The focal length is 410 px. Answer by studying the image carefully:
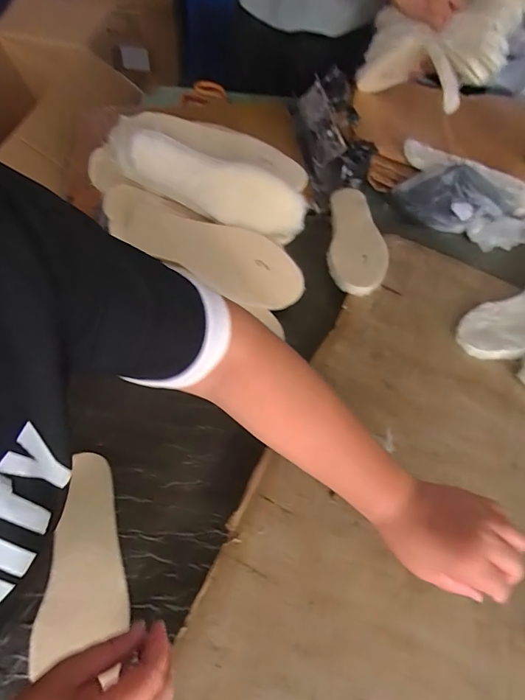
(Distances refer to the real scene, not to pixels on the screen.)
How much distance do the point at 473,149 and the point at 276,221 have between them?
72.6 cm

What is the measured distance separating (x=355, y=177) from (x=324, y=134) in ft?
0.340

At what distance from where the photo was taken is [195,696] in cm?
34.3

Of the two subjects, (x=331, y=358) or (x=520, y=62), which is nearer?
(x=331, y=358)

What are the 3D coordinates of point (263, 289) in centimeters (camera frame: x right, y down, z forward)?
(0.2, -9.2, 63.2)

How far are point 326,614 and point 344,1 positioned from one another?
112.6cm

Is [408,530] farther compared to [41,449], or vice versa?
[408,530]

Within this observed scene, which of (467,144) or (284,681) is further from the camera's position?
(467,144)

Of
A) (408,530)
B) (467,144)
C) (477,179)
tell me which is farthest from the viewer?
(467,144)

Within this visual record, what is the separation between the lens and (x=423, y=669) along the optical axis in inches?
14.83

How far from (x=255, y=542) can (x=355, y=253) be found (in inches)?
19.18

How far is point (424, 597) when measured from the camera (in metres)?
0.417

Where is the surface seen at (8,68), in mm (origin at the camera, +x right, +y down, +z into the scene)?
(-666, -738, 1079)

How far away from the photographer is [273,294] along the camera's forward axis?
0.632 meters

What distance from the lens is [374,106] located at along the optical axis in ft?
3.218

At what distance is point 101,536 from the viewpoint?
487 millimetres

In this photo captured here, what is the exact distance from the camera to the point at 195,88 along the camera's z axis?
3.410 feet

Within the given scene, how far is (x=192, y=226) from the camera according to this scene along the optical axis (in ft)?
2.034

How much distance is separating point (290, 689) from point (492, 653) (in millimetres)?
200

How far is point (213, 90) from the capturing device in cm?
103.4

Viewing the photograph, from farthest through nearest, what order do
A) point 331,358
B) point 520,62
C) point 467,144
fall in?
point 520,62 → point 467,144 → point 331,358

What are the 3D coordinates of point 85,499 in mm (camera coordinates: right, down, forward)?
(-216, 182, 500)

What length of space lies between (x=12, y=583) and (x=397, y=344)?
53.5cm
